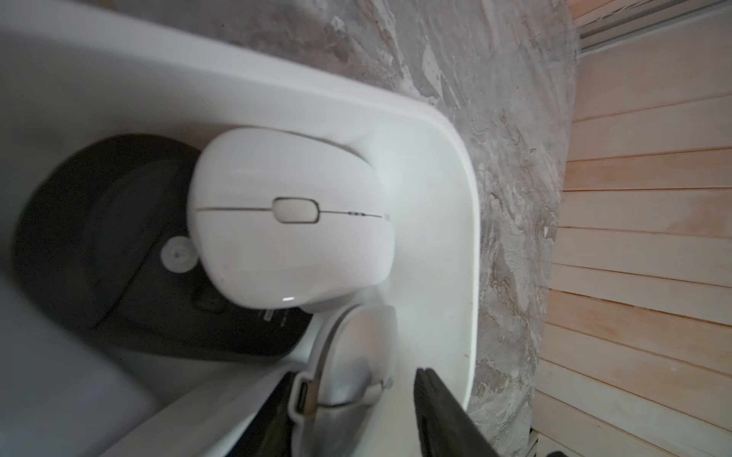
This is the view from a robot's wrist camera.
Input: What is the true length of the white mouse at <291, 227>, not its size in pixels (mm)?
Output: 77 millimeters
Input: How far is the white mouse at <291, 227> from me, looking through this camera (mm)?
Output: 82 millimeters
